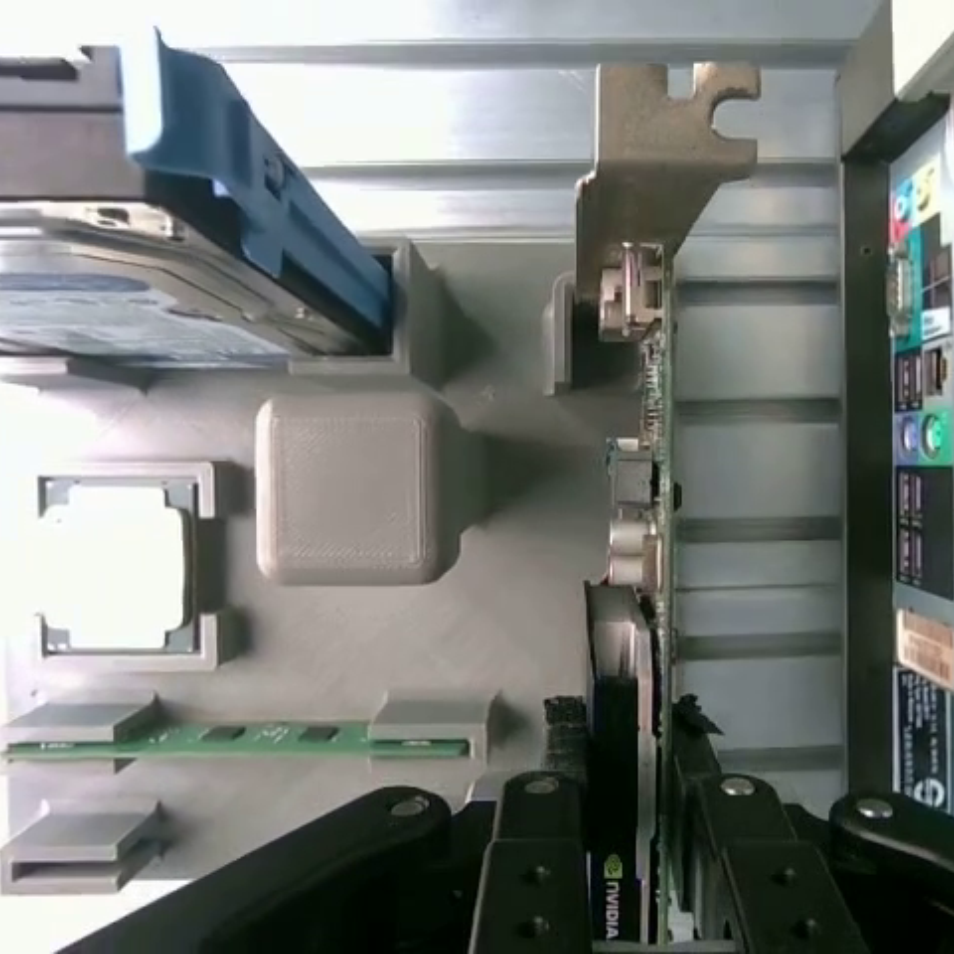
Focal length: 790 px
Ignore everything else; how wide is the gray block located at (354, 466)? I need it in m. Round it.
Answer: 0.03 m
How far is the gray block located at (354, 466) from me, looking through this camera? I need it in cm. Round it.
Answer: 12 cm
